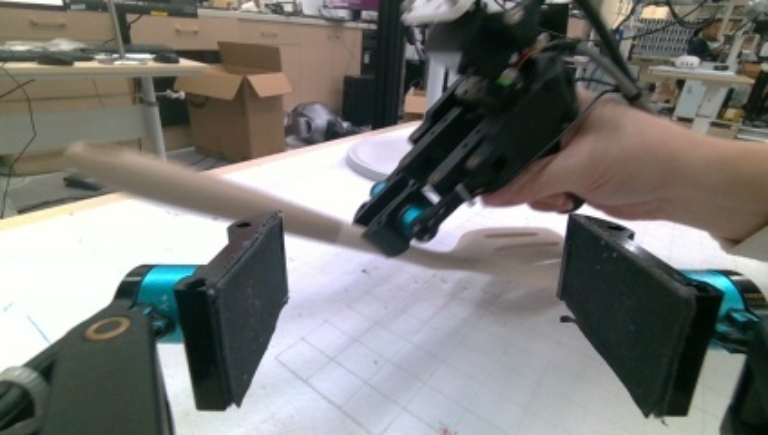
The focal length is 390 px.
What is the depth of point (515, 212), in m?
0.411
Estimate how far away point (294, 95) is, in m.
3.095
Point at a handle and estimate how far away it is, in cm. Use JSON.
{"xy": [185, 185], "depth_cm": 16.7}
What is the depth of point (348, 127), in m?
2.695
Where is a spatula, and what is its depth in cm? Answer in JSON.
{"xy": [212, 198], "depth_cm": 17.3}
